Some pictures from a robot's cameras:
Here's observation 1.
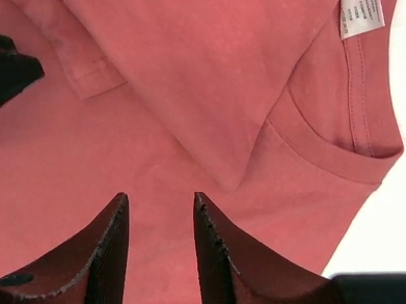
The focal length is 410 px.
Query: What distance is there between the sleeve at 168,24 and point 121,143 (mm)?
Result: 87 millimetres.
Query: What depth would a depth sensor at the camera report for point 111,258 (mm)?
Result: 96 millimetres.
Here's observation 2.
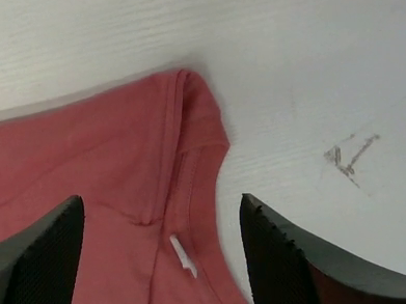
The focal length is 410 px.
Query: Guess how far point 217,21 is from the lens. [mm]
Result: 250 millimetres.
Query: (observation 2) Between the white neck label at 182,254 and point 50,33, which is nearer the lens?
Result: Point 50,33.
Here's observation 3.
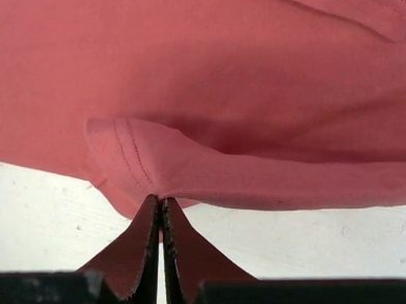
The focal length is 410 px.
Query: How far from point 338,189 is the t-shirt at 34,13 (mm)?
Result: 253 millimetres.
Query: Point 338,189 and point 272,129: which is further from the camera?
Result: Point 272,129.
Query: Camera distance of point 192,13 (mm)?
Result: 268 millimetres.
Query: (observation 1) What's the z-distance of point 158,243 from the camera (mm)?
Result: 305 millimetres.
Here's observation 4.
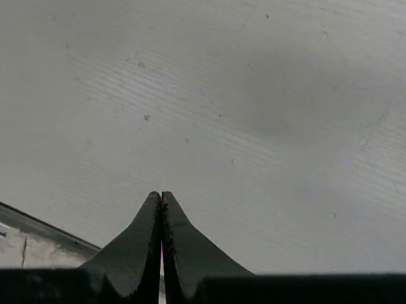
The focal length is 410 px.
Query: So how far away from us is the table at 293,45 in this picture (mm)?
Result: 241 millimetres.
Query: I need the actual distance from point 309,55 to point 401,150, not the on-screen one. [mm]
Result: 76 millimetres.
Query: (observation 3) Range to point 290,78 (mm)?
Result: 259 millimetres.
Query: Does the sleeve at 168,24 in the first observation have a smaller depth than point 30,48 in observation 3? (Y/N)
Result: Y.
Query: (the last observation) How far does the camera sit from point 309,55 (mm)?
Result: 241 millimetres.
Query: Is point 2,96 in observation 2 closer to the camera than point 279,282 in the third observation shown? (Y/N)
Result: N.
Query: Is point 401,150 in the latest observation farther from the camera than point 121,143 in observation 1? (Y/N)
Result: N.
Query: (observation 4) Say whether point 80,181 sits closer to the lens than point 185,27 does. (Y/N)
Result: N.
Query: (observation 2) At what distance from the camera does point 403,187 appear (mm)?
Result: 285 millimetres.
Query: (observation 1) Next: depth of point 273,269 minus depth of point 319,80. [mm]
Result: -178 millimetres.
